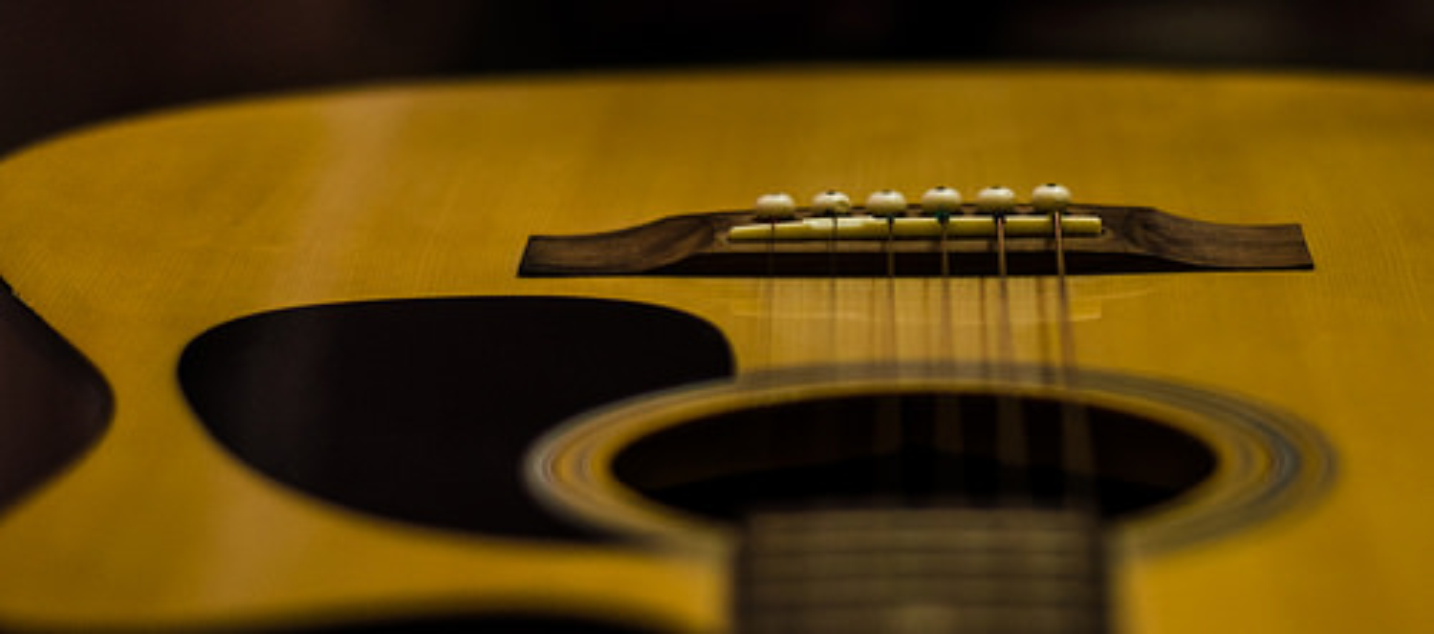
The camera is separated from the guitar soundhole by 46 cm.
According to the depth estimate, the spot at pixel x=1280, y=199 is 56 cm from the camera.
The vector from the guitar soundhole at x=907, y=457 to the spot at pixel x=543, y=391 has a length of 6 cm.
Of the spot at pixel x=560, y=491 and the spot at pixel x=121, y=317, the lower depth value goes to the spot at pixel x=560, y=491.
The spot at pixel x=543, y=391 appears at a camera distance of 47 cm.
